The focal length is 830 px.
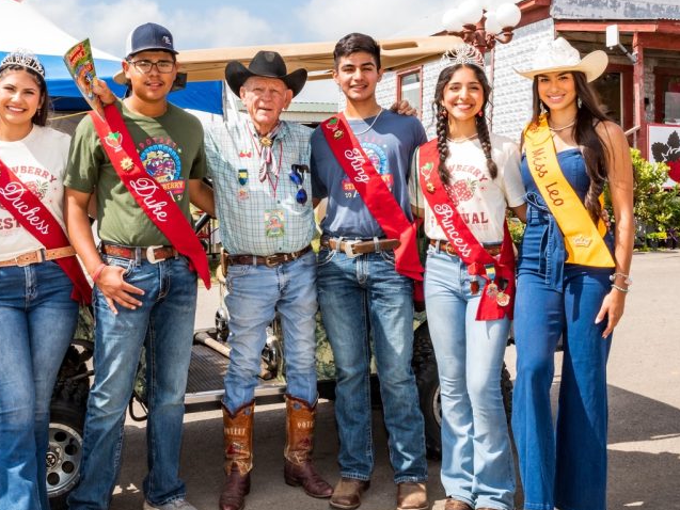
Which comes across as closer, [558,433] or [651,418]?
[558,433]

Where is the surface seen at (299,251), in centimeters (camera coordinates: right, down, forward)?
(-18, -2, 364)

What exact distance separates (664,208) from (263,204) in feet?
35.7

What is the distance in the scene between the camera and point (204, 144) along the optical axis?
11.7 feet

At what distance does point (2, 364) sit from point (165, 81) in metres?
1.27

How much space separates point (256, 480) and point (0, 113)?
2.07 meters

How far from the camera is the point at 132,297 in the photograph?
323cm

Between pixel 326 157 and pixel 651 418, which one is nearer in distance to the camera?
pixel 326 157

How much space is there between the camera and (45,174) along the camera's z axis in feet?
10.4

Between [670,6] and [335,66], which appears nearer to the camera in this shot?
[335,66]

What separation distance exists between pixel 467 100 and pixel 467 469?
1558 millimetres

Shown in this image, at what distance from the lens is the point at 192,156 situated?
136 inches

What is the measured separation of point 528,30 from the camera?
649 inches

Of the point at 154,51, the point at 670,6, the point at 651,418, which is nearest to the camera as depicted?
the point at 154,51

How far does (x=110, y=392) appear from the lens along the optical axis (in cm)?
331

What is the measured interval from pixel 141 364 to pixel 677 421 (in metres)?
3.01

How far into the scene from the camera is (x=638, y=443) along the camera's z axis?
14.8 ft

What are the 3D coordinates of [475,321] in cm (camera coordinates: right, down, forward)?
(55, 27, 347)

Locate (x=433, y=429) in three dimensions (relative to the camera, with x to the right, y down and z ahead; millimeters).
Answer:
(459, 857, 4256)

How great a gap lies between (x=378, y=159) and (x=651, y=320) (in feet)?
15.8

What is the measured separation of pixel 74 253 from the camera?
322 cm

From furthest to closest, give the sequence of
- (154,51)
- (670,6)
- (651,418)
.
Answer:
(670,6), (651,418), (154,51)

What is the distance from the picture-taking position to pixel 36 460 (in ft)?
10.3
